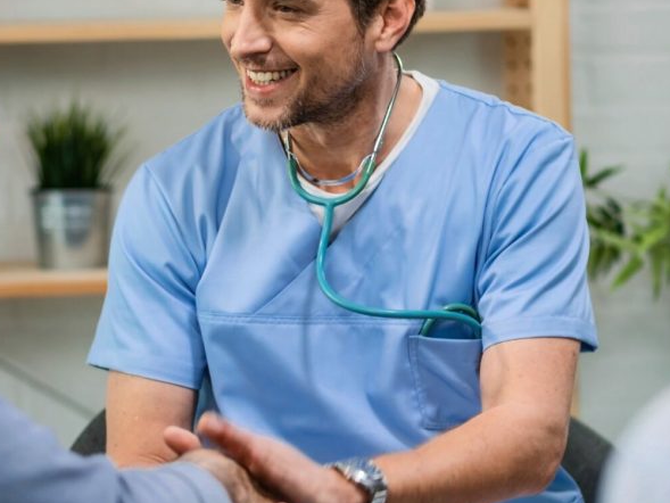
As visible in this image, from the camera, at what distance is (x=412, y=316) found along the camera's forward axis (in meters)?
1.77

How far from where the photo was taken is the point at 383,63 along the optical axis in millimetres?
1923

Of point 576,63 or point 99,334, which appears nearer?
point 99,334

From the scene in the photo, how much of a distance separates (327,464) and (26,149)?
162cm

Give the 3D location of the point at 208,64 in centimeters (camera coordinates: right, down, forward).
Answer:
(-25, -37, 320)

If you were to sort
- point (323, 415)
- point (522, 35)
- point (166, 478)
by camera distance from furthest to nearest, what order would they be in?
point (522, 35)
point (323, 415)
point (166, 478)

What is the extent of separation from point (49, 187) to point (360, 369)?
129 centimetres

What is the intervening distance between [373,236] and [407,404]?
0.63ft

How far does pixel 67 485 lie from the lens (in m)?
1.21

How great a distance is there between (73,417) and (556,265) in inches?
66.0

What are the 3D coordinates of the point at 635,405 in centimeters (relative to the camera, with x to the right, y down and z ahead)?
(61, 31, 335)

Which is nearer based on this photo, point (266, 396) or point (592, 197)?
point (266, 396)

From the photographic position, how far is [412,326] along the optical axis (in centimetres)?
177

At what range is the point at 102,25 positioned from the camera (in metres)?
2.89

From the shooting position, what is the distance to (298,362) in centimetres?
178

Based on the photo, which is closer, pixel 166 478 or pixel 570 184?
pixel 166 478

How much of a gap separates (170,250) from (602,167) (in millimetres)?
1572

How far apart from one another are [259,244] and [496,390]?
32cm

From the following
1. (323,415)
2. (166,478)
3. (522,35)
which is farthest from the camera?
(522,35)

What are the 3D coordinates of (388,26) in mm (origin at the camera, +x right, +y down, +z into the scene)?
(62, -262, 1921)

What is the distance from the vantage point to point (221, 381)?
181cm

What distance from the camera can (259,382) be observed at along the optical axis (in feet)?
5.89

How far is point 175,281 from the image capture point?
1850 mm
